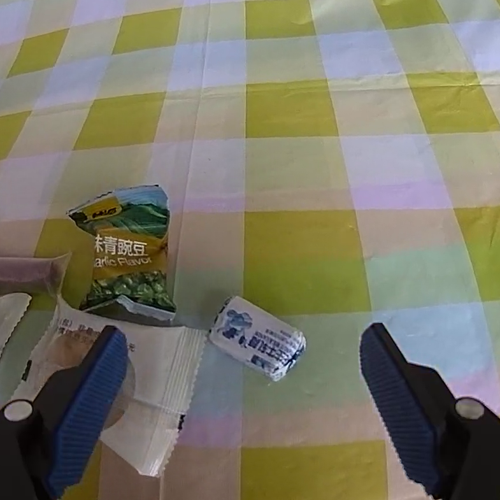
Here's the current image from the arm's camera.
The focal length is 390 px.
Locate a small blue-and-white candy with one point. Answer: (260, 339)
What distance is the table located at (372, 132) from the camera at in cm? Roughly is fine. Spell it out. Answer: Twenty-two centimetres.
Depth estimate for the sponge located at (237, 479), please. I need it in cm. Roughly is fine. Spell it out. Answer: Not found.
